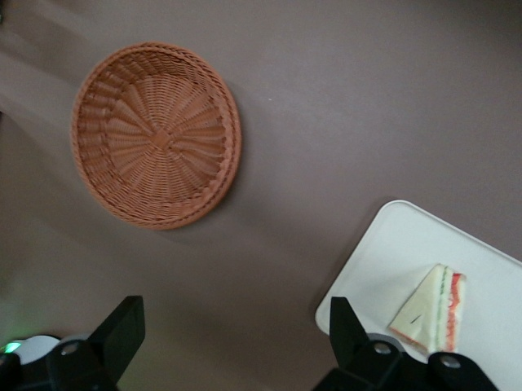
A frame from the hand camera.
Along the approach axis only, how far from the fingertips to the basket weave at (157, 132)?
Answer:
About 0.398 m along the axis.
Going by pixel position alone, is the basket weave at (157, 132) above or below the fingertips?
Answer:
The basket weave at (157, 132) appears above the fingertips in the camera image.
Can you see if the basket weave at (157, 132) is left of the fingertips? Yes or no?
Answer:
yes
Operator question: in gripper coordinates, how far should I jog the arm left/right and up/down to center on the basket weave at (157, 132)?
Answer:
Go 0.167 m left and 0.103 m up.
